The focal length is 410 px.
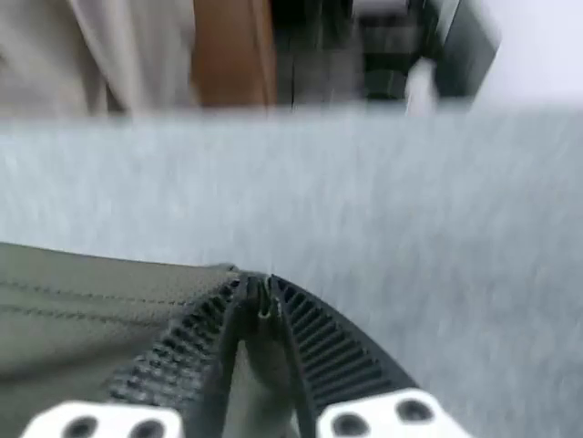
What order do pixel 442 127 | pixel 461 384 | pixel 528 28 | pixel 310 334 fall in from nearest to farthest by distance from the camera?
pixel 310 334 < pixel 461 384 < pixel 442 127 < pixel 528 28

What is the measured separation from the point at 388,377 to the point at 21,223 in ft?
1.516

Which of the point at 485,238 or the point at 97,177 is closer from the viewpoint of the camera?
the point at 485,238

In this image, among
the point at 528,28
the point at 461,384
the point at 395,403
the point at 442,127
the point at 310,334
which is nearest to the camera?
the point at 395,403

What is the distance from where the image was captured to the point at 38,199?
446mm

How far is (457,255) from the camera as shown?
1.158ft

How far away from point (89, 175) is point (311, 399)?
433 mm

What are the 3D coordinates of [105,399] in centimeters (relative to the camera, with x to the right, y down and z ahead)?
(-3.5, 3.6, 8.0)

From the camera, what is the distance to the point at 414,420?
0.076 m

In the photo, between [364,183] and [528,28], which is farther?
[528,28]

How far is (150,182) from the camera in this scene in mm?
434

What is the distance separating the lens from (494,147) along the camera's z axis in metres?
0.386

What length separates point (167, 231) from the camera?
410 mm

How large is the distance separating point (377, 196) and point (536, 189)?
0.136 metres

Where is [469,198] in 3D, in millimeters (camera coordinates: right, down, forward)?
(164, -13, 370)

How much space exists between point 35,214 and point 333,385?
449 millimetres

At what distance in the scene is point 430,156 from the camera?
0.392m

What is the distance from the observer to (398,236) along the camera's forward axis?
36.7 cm

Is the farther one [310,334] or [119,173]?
[119,173]

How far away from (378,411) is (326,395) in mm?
12

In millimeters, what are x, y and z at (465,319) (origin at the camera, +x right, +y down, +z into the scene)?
(144, 85, 333)

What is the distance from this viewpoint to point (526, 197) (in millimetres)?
363

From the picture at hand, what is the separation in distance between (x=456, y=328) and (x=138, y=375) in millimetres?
304
